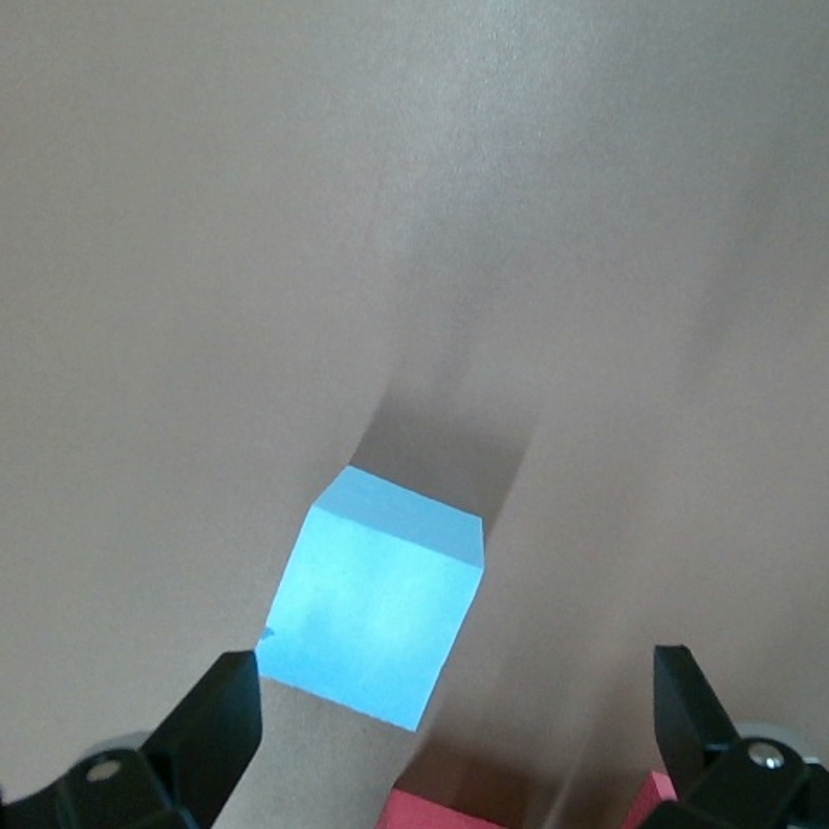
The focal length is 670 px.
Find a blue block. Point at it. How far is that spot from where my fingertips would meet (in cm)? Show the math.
Where the fingertips would meet: pixel (457, 660), depth ≈ 16.4 cm
Blue block: pixel (384, 570), depth ≈ 21.5 cm
Forward = object depth − fingertip depth = 21.5 − 16.4 = 5.1 cm
Right of the fingertips ≈ -2.7 cm
Down from the fingertips ≈ -1.0 cm
Total distance = √(forward² + right² + down²) = √(5.1² + (-2.7)² + (-1.0)²) = 5.9 cm
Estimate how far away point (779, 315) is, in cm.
26.5
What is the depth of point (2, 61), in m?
0.24
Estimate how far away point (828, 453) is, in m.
0.27
